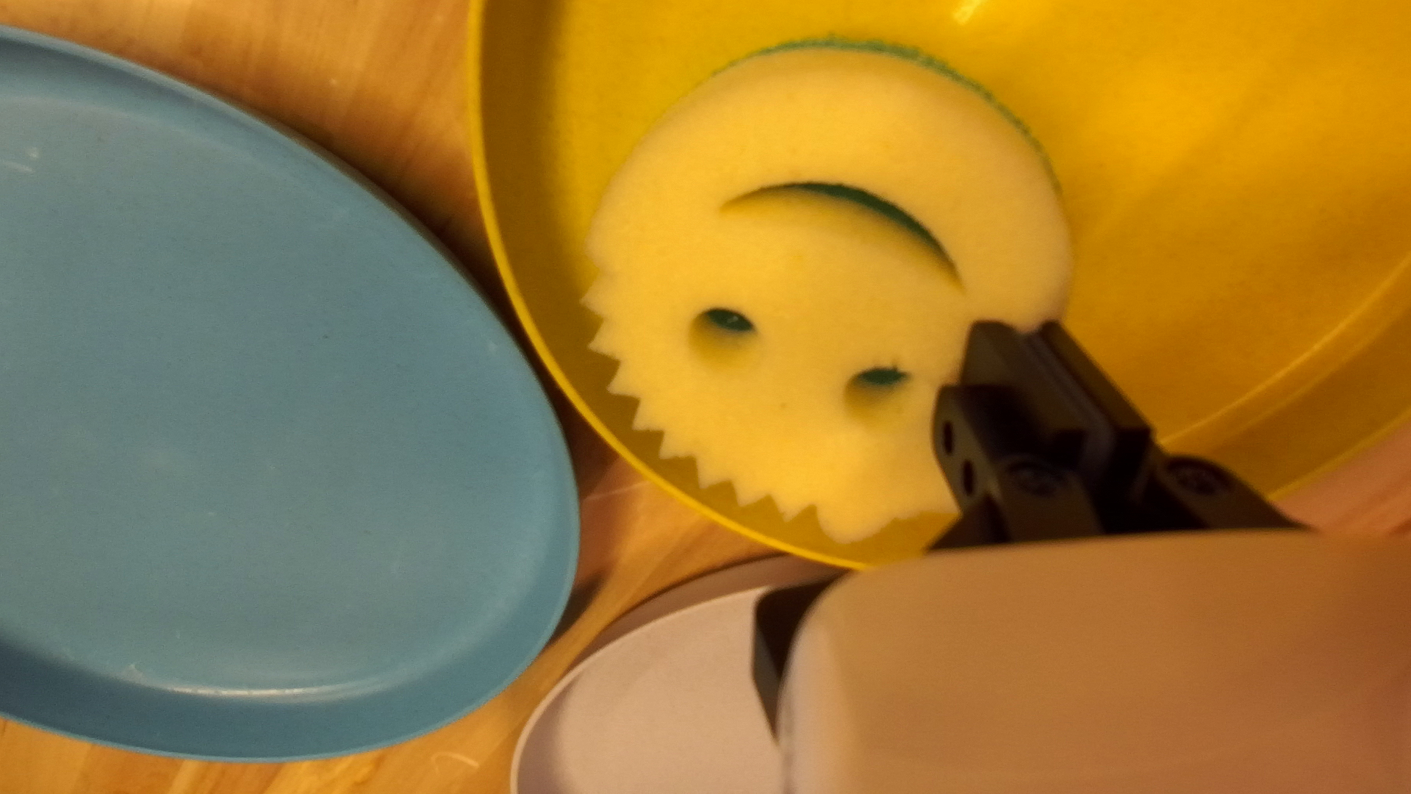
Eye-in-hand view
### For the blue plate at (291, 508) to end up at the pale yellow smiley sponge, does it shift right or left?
right

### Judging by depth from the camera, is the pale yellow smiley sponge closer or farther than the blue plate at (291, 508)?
closer

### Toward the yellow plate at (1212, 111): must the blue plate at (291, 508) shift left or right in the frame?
right

